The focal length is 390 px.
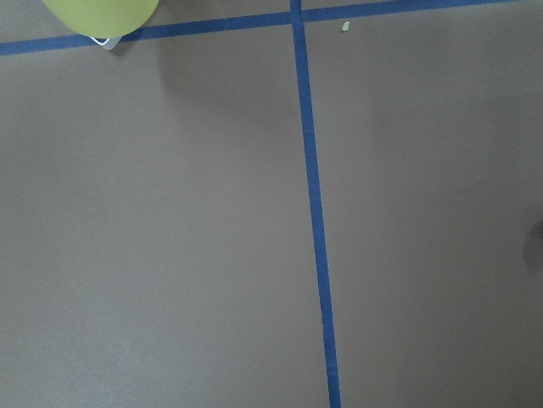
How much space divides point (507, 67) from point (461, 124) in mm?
60

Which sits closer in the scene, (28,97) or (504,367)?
(28,97)

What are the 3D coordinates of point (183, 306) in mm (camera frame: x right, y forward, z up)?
(-78, 347, -88)

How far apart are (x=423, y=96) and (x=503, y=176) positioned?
98 millimetres

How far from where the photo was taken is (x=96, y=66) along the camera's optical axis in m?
0.327

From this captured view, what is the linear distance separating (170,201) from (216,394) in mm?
178

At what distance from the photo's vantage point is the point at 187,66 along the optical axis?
328 mm

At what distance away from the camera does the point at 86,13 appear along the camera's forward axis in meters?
0.229

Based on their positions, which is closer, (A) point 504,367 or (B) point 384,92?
(B) point 384,92

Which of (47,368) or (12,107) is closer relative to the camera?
(12,107)

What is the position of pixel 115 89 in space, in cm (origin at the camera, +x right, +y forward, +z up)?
(-13.0, 32.9, 9.7)

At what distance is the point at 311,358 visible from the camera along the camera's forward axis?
0.353 meters

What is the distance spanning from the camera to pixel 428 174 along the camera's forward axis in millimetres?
339

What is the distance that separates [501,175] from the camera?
0.340 meters

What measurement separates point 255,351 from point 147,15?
0.277 m

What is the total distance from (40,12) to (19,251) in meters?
0.201

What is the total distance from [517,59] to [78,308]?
43.4cm

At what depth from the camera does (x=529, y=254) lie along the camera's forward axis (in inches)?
13.64

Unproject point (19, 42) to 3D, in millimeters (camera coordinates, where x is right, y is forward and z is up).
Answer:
(-209, 325, 135)

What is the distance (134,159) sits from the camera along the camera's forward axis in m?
0.335

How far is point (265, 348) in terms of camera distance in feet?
1.154
